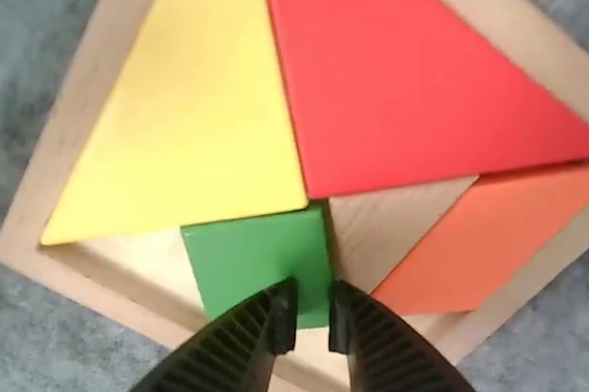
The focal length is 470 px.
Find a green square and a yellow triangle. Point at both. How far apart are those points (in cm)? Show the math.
Green square: at (257, 263), depth ≈ 11.7 cm
Yellow triangle: at (190, 134), depth ≈ 10.4 cm
Difference across the image ≈ 3.3 cm
Depth difference = 11.7 - 10.4 = 1.3 cm
Straight-line distance = √(difference across the image² + depth difference²) = √(3.3² + 1.3²) = 3.5 cm
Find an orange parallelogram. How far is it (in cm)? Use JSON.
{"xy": [492, 237], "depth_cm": 11.1}
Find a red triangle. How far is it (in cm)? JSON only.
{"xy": [408, 83], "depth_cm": 9.6}
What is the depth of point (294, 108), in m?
0.100
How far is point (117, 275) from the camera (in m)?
0.124
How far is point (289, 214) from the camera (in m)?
0.111
